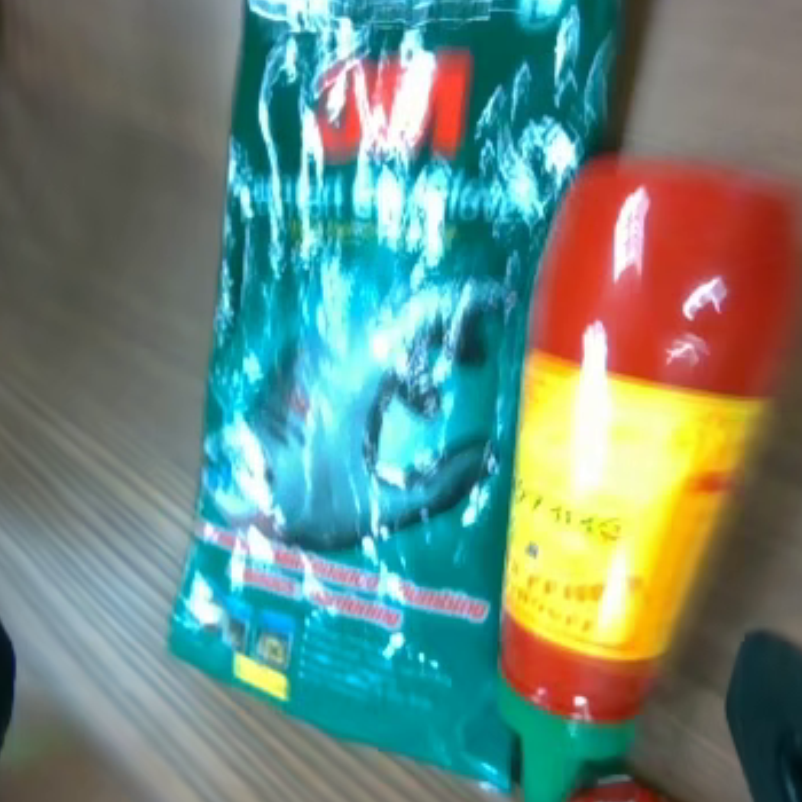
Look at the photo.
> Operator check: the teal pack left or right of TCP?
right
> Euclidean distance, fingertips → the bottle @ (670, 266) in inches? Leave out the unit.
4.7
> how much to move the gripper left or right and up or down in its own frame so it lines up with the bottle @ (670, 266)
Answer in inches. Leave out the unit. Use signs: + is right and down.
2.7, -1.1
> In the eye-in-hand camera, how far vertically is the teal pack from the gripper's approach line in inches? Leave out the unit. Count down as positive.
-2.4
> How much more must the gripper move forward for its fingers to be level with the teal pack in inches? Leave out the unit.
7.6
